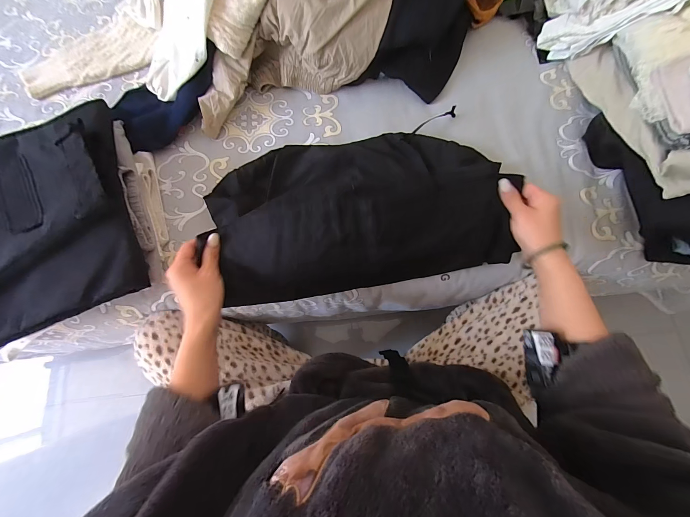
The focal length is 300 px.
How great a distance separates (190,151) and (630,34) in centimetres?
81.5

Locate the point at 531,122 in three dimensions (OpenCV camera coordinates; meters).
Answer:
(0.364, -0.266, 0.575)

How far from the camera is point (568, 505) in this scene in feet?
0.582

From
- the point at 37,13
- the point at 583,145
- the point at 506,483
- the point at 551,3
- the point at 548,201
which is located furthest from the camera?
the point at 37,13

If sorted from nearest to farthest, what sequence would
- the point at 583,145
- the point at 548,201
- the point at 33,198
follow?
the point at 548,201 < the point at 33,198 < the point at 583,145

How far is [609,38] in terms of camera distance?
551 mm

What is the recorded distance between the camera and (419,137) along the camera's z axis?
1.838 ft

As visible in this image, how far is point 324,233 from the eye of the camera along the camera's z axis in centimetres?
38.5

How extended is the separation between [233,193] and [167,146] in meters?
0.213

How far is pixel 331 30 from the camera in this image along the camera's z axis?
1.713 feet

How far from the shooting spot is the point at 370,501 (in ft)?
0.636

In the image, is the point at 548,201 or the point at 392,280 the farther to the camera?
the point at 392,280

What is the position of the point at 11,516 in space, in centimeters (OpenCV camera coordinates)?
(-111.8, 86.6, 99.0)

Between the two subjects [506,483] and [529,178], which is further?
[529,178]

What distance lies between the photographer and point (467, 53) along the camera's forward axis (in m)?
0.646

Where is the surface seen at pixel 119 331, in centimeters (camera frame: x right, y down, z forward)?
(-48.8, 15.8, 63.8)

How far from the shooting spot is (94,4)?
2.397 ft

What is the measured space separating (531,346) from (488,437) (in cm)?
17.1

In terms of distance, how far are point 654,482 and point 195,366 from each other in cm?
43.9

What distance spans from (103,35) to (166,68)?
27.7cm

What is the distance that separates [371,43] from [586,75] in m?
0.437

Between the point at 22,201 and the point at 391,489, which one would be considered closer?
the point at 391,489

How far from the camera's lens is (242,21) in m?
0.527
